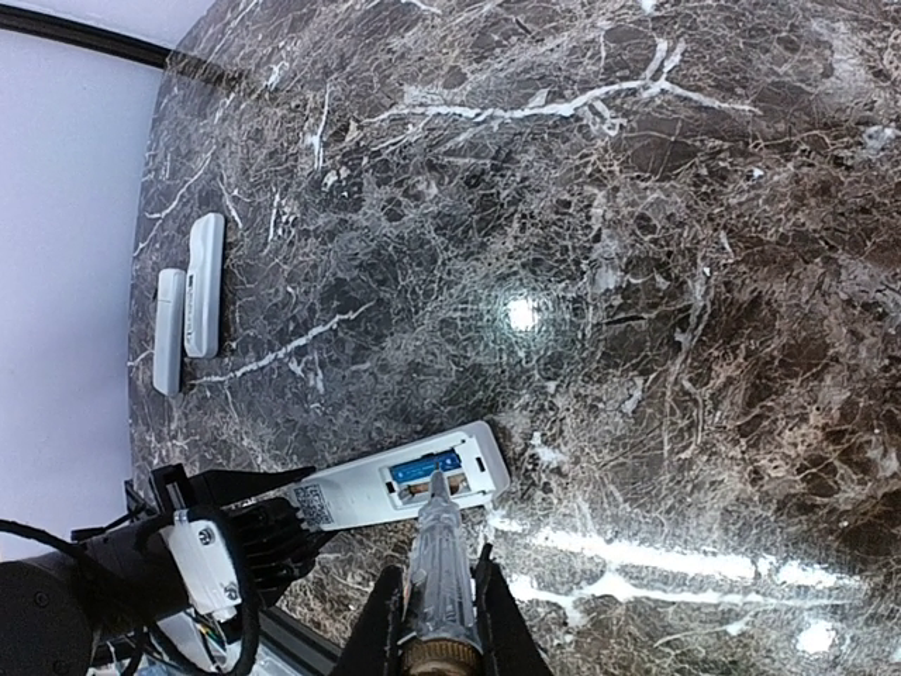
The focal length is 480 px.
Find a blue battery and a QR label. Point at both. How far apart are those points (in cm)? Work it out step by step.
Blue battery: at (408, 475), depth: about 23.2 cm
QR label: at (307, 496), depth: about 27.7 cm
Offset in the image plane: about 7.1 cm
Depth offset = 27.7 - 23.2 = 4.5 cm
Straight-line distance = sqrt(offset in the image plane^2 + depth offset^2) = sqrt(7.1^2 + 4.5^2) = 8.4 cm
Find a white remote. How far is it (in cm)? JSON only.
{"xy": [207, 233], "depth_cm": 39.6}
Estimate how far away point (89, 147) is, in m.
0.584
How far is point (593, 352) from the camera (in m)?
0.195
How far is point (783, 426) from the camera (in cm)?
14.4
